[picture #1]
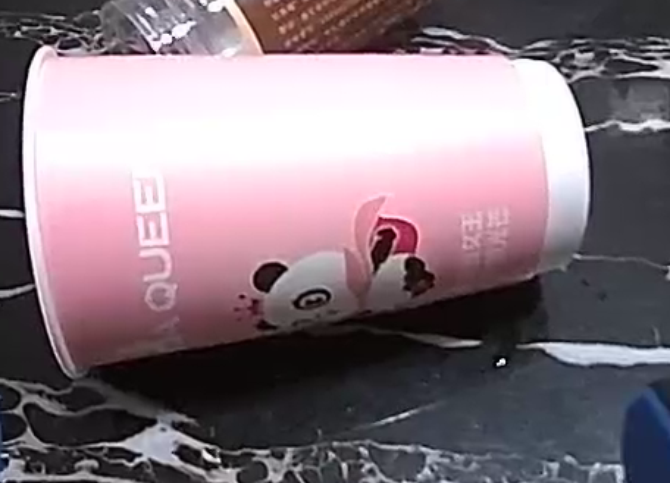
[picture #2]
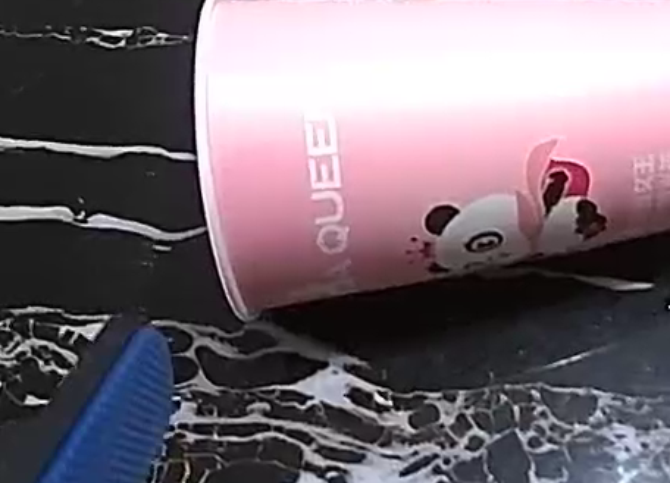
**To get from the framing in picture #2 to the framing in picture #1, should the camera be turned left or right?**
right

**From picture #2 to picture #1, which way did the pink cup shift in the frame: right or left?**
left

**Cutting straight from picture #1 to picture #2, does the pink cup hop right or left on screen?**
right

